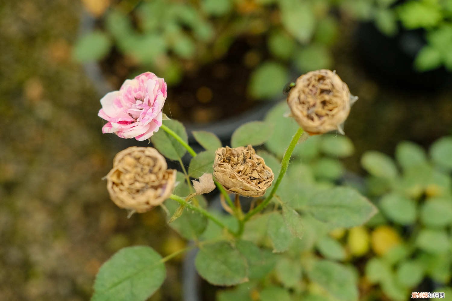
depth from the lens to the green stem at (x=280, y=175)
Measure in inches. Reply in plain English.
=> The z-distance from the camera to the green stem at (x=280, y=175) is 13.0 in.
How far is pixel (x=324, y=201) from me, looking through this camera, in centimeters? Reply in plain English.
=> The z-distance from the camera to pixel (x=324, y=201) is 38.2 cm.
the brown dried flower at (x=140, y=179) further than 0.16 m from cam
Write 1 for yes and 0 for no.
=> 1
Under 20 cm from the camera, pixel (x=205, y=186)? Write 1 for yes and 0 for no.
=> 0
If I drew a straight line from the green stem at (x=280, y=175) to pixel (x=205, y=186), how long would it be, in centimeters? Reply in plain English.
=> Measured in 3D, the distance from the green stem at (x=280, y=175) to pixel (x=205, y=186) is 4.5 cm.
